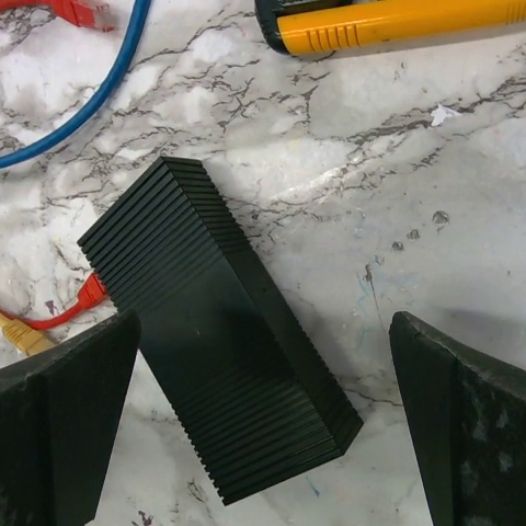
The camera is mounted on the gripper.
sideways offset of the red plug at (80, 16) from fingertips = left by 92 millimetres
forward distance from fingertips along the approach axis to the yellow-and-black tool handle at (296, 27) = 89 millimetres
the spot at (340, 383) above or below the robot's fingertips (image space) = below
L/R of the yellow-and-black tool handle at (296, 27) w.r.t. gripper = right
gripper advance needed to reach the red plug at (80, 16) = 148 millimetres
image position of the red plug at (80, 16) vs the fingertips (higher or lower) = higher
